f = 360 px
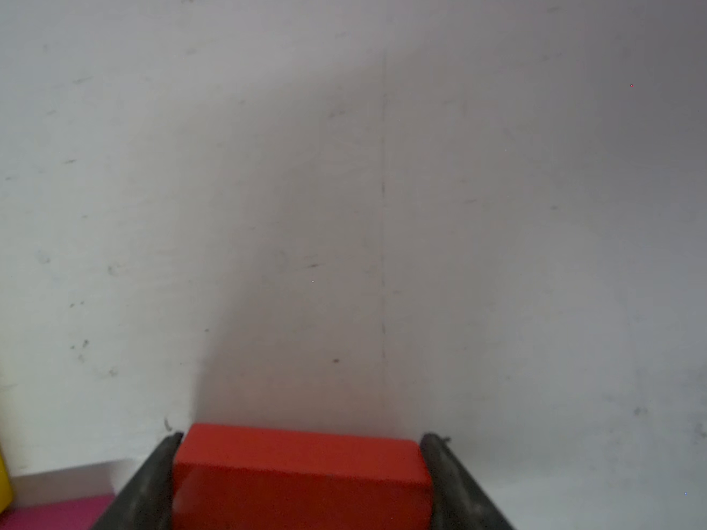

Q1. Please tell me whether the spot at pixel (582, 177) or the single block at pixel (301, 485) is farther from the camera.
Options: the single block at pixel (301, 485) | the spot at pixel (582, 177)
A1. the spot at pixel (582, 177)

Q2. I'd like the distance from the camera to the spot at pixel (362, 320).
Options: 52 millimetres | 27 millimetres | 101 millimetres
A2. 101 millimetres

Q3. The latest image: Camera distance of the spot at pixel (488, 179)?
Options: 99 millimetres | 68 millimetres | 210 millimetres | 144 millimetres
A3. 99 millimetres

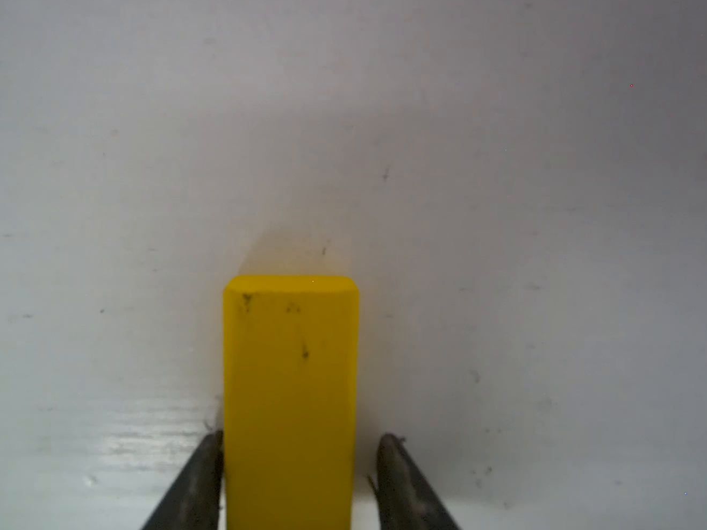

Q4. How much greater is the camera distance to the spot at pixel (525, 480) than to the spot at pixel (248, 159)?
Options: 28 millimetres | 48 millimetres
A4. 28 millimetres

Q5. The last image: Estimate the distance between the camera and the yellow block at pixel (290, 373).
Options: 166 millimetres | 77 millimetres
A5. 77 millimetres

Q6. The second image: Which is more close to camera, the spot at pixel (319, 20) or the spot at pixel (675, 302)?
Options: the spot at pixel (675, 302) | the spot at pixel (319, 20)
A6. the spot at pixel (319, 20)

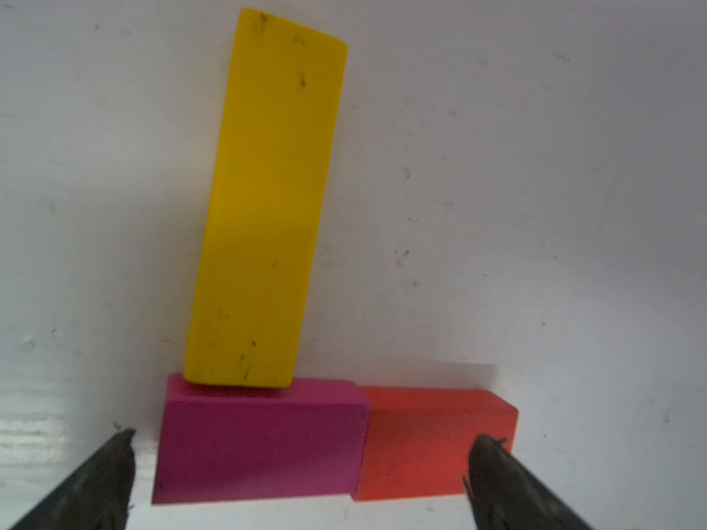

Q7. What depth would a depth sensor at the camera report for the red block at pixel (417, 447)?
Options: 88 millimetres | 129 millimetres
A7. 129 millimetres

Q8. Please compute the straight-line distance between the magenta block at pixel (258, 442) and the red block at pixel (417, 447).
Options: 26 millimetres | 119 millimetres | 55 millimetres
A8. 55 millimetres

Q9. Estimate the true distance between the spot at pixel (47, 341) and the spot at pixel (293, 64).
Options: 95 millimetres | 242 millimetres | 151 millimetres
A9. 95 millimetres

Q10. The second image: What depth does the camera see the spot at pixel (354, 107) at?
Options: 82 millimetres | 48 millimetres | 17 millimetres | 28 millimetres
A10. 82 millimetres

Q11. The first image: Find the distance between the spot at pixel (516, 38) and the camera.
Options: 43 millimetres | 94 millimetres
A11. 94 millimetres

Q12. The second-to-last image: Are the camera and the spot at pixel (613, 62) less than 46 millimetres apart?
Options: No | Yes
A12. No

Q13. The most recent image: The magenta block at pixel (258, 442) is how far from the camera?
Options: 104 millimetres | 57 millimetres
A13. 104 millimetres

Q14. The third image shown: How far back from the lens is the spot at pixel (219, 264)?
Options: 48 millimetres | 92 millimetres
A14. 92 millimetres

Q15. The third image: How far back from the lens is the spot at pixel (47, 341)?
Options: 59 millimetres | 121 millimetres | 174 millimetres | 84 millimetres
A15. 84 millimetres

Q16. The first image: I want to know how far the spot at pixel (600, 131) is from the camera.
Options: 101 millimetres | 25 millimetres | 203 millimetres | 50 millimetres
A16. 101 millimetres

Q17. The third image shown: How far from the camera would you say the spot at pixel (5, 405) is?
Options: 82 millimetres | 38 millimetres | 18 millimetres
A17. 82 millimetres

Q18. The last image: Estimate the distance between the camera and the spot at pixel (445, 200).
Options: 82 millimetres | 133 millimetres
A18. 133 millimetres

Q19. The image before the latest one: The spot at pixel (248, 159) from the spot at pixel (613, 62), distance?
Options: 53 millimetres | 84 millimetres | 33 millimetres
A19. 84 millimetres

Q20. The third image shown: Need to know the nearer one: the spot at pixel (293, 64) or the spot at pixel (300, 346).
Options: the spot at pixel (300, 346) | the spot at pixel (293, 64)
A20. the spot at pixel (293, 64)

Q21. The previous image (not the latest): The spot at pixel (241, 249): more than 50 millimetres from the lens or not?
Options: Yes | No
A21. Yes

